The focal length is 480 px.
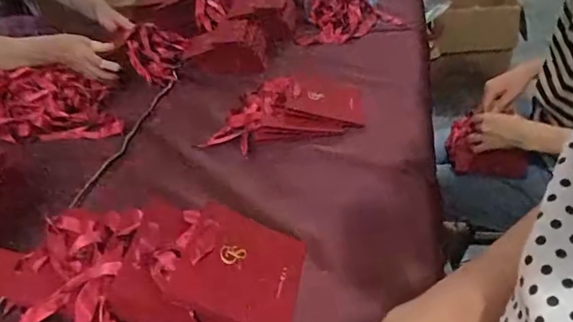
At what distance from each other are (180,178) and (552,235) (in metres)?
0.637

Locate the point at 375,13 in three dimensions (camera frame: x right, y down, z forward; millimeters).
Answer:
(245, -405, 1322)

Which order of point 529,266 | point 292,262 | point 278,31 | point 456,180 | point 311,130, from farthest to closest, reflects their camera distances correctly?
point 278,31 > point 456,180 > point 311,130 > point 292,262 > point 529,266

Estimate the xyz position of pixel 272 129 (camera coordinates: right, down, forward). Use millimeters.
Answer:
(-22, -53, 816)

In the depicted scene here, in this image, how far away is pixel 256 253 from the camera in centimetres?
57.0

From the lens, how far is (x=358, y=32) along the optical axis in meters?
1.227

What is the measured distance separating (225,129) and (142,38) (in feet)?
1.350

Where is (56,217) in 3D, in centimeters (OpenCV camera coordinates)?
(-29.0, 7.2, 62.2)

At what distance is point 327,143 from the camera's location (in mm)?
804

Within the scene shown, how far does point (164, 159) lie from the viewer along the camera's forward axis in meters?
0.797

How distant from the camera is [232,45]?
3.511 ft

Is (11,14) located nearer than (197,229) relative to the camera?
No

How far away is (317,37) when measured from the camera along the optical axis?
1.193 metres

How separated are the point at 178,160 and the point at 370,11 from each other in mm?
786

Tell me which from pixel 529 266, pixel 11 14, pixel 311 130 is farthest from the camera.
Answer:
pixel 11 14

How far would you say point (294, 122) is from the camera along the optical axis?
0.825 m

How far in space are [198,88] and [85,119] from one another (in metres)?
0.225

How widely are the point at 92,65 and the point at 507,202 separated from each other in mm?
937

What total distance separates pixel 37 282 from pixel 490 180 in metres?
0.844

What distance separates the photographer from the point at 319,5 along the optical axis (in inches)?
49.92

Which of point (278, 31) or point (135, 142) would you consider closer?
point (135, 142)

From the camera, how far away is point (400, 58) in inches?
49.00

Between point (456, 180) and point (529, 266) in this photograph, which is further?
point (456, 180)
